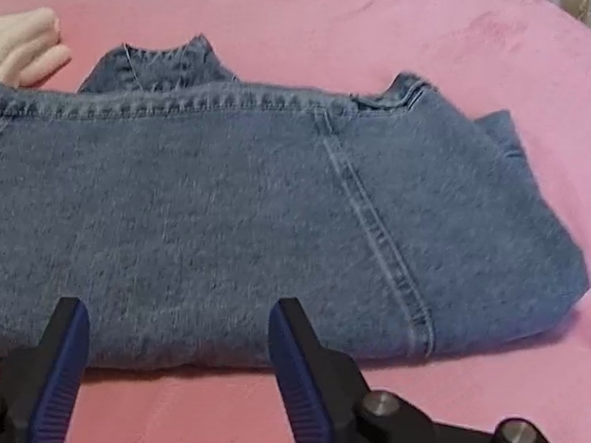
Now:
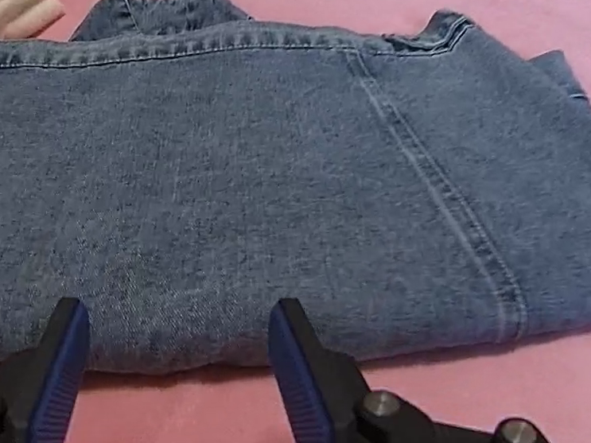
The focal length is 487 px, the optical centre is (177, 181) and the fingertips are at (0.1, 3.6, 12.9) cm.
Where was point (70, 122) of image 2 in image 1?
[80, 168]
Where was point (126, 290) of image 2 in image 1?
[126, 307]
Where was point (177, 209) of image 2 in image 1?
[165, 246]
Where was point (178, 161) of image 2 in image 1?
[167, 206]
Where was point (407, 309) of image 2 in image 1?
[334, 328]
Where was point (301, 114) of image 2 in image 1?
[270, 169]
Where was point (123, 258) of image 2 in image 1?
[123, 282]
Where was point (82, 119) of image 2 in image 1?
[90, 166]
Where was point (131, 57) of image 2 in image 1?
[131, 112]
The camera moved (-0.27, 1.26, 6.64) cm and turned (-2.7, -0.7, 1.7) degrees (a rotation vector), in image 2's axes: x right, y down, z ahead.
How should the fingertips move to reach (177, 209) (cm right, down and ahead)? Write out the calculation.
In image 1: (165, 246)
Lens distortion: small
Without the rotation = (165, 246) rotated by (2.7, 0.7, -1.7) degrees = (173, 223)
Disparity in y = 223 − 209 = 14 px
Pixels from centre = 223 − 181 = 42 px
Depth = (focal length × move down − pixels from centre × move ahead) / disparity = (487 × 1.26 − 42 × 6.64) / 14 = (613.62 − 278.88) / 14 = 334.74 / 14 = 23.9 cm
Right of the camera = (x − centre x) × depth / focal length = (177 − 177) × 23.9 / 487 = 0.0 cm
Down from the camera = (y − centre y) × depth / focal length = (209 − 181) × 23.9 / 487 = 1.4 cm
Offset = (right, down, depth) − fingertips = (0.0, 1.4, 23.9) − (0.1, 3.6, 12.9) = (-0.1, -2.2, 11.0) cm
If I closed now, would that point be between the fingertips? no
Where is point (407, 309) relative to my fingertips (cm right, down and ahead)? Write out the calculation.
In image 1: (334, 328)
Lens distortion: too large to triangulate
Depth ≈ 16.7 cm
Right of the camera ≈ 8.8 cm
Down from the camera ≈ 4.9 cm
Offset = (right, down, depth) − fingertips = (8.8, 4.9, 16.7) − (0.1, 3.6, 12.9) = (8.7, 1.3, 3.8) cm
If I closed now, would that point be between the fingertips? no
